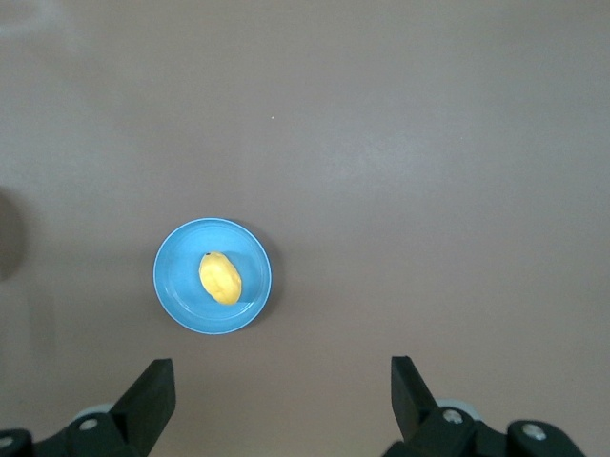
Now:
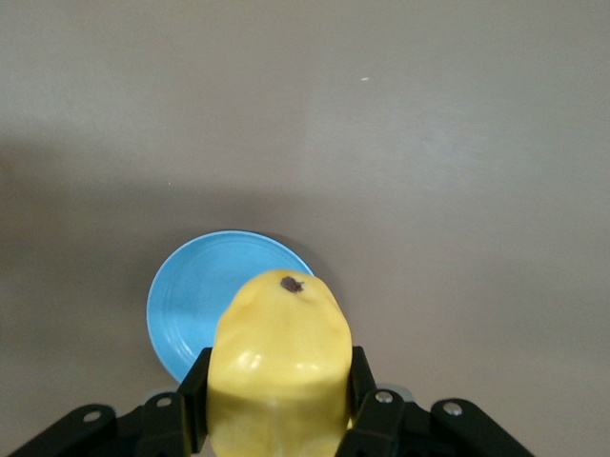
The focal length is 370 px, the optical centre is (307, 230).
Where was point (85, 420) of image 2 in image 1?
on the gripper
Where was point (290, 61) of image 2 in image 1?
[229, 113]
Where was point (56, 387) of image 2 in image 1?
[97, 345]
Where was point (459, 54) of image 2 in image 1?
[328, 99]
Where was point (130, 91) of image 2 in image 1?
[133, 142]
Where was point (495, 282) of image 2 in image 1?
[372, 231]
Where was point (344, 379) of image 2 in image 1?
moved
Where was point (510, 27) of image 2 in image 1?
[354, 80]
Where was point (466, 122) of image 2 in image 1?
[338, 137]
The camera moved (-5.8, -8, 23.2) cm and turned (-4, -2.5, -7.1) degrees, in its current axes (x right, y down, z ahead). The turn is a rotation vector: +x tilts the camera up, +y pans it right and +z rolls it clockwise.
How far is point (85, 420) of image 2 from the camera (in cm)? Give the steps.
In image 1: it moves with the camera, so can't triangulate
Estimated depth: about 10.2 cm
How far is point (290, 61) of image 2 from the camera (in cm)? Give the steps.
In image 1: (229, 113)
Lens distortion: small
Without the rotation = (229, 113) rotated by (4, 2.5, 7.1) degrees = (261, 77)
Disparity in x = 261 - 290 = -29 px
Pixels from centre = 261 - 307 = -46 px
Depth = (focal length * move right - pixels from centre * move ahead) / disparity = (370 * (-5.8) - (-46) * 23.2) / (-29) = (-2146 - (-1067.2)) / (-29) = -1078.8 / (-29) = 37.2 cm
